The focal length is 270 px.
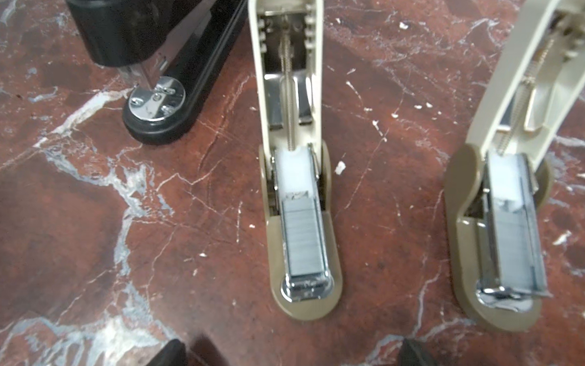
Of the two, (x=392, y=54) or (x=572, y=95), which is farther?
(x=392, y=54)

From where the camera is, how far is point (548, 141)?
102mm

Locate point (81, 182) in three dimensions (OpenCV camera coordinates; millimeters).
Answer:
(-103, 0, 132)

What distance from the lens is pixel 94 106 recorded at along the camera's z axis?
15.5 centimetres

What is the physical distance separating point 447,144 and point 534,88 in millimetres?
41

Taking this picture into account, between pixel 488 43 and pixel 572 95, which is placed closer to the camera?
pixel 572 95

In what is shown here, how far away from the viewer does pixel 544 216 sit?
122 mm

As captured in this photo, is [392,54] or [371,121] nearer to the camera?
[371,121]

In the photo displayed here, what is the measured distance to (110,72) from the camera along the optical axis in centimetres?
16.8

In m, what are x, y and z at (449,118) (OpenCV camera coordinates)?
(0.083, -0.032, 0.148)

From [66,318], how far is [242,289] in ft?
0.226

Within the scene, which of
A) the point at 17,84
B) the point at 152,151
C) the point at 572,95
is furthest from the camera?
the point at 17,84

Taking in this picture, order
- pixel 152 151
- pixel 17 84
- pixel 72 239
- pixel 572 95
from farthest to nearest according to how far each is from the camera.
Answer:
pixel 17 84 > pixel 152 151 > pixel 72 239 > pixel 572 95

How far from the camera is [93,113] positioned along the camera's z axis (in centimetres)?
15.2

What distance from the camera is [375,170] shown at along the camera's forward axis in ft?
0.437

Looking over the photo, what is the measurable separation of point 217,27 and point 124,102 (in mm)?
69

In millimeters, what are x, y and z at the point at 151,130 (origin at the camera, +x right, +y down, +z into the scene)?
(-70, -24, 136)

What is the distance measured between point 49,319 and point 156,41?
112 mm

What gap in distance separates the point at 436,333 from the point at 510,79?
0.088m

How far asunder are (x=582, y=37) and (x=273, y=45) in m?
0.101

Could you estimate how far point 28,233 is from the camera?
0.393 ft

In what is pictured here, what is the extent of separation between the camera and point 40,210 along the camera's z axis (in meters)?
0.125

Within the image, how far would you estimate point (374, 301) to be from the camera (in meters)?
0.105
